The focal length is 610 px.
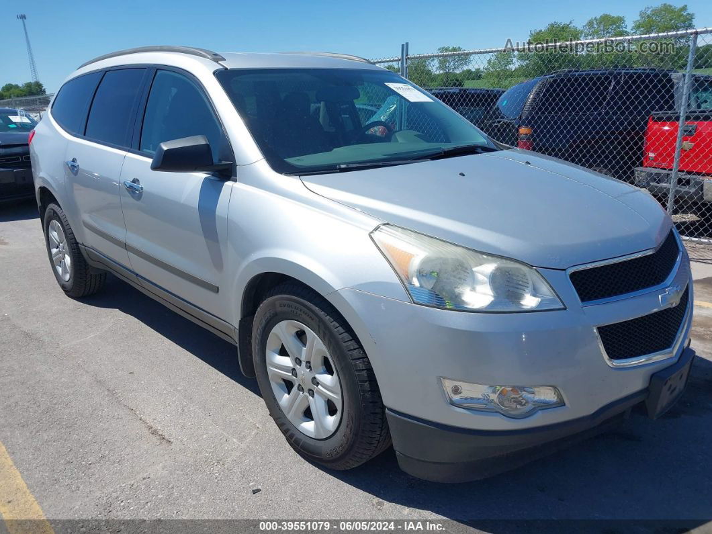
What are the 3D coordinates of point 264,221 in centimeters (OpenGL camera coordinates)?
(-41, 20, -275)

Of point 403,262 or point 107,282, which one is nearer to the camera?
point 403,262

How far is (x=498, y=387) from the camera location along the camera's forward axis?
2.18m

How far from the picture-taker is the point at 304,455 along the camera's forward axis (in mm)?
2848

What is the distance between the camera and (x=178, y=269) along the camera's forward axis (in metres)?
3.44

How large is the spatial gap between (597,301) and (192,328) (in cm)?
314

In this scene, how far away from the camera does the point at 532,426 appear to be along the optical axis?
2213 millimetres

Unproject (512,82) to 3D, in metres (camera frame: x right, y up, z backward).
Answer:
(3.07, 3.63, -11.95)

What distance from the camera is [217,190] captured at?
10.0 feet

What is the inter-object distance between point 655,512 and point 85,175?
3.94 m

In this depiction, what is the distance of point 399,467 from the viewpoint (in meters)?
2.67

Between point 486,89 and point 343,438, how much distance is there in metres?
8.93

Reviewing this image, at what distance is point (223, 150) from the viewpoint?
308 centimetres

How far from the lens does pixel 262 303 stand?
283 cm

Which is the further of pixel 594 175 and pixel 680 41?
pixel 680 41

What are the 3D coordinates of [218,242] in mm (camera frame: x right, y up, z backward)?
(-687, 124, -3037)

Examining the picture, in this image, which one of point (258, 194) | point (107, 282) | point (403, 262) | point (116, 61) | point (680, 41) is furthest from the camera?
point (680, 41)

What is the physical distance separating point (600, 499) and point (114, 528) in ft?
6.66

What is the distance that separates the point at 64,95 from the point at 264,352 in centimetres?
344

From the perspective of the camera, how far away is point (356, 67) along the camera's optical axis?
13.0 ft

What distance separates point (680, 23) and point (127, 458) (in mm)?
67742

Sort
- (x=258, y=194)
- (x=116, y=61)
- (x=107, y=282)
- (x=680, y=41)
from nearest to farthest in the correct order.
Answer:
(x=258, y=194) < (x=116, y=61) < (x=107, y=282) < (x=680, y=41)

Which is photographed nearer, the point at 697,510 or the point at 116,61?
the point at 697,510
